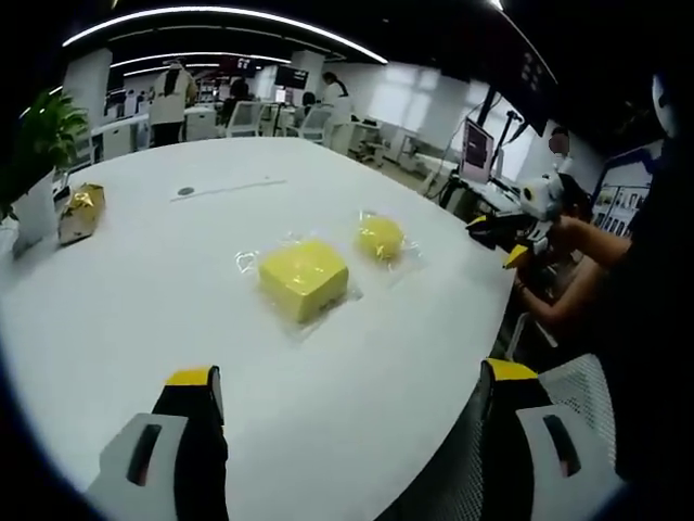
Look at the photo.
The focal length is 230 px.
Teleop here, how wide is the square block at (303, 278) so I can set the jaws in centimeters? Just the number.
10.3
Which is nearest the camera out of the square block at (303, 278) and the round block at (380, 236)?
square block
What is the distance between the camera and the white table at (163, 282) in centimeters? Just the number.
21.6
